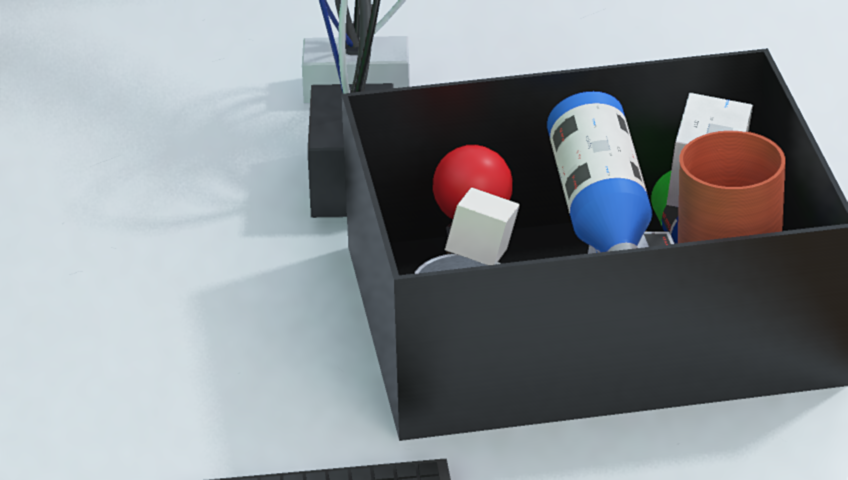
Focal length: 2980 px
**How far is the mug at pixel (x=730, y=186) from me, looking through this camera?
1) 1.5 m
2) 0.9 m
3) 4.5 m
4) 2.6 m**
4

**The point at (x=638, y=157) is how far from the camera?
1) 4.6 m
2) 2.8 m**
2

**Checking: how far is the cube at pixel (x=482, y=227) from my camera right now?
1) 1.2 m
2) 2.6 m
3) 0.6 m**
2

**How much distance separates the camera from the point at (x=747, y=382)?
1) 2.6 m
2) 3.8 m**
1

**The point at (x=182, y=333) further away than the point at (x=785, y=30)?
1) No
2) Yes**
1

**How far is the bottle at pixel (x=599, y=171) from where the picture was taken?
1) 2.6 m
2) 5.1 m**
1

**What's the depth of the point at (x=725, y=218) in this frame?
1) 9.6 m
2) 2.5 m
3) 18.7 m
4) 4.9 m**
2

